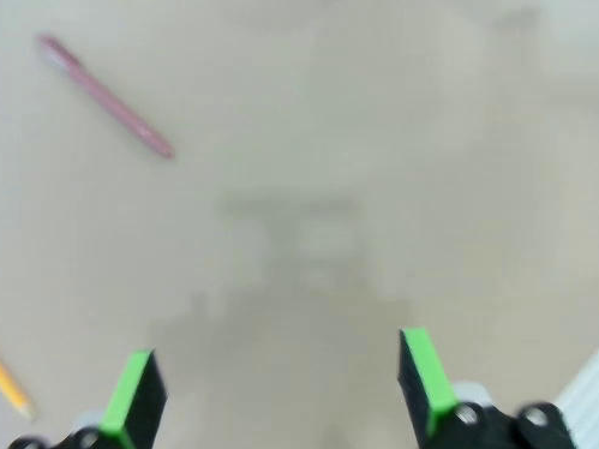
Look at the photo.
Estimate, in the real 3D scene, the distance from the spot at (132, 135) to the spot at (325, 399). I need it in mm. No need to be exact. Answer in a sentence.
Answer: The real-world distance between the spot at (132, 135) and the spot at (325, 399) is approximately 208 mm.
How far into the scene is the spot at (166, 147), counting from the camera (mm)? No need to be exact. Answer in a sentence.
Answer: In camera coordinates, the spot at (166, 147) has a depth of 259 mm.
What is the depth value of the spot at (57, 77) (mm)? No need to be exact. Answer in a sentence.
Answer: The z-distance from the camera to the spot at (57, 77) is 262 mm.
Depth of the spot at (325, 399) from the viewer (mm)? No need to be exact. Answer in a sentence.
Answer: The spot at (325, 399) is at a depth of 258 mm.
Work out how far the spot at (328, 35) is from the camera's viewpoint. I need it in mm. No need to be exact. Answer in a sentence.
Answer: The distance from the camera to the spot at (328, 35) is 265 mm.
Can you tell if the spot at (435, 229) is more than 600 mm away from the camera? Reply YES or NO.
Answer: NO.
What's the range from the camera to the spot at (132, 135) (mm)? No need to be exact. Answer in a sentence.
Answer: From the viewpoint of this photo, the spot at (132, 135) is 261 mm away.
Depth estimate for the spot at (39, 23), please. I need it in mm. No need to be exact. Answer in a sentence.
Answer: From the lens, the spot at (39, 23) is about 263 mm away.
